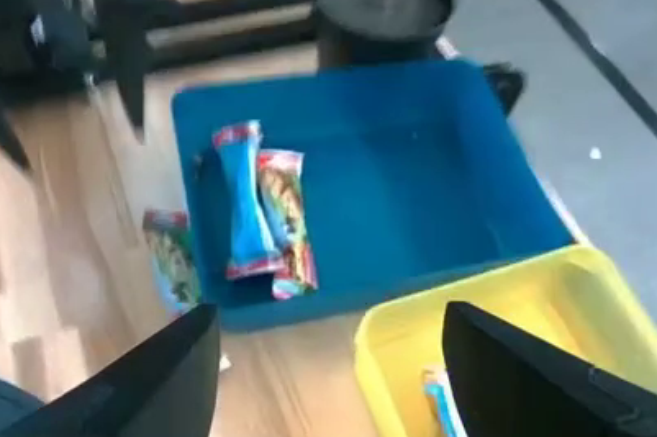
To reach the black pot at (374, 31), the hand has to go right.
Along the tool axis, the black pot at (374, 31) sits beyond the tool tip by 34 cm.
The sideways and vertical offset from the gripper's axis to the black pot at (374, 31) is 6 cm to the right and 6 cm up.
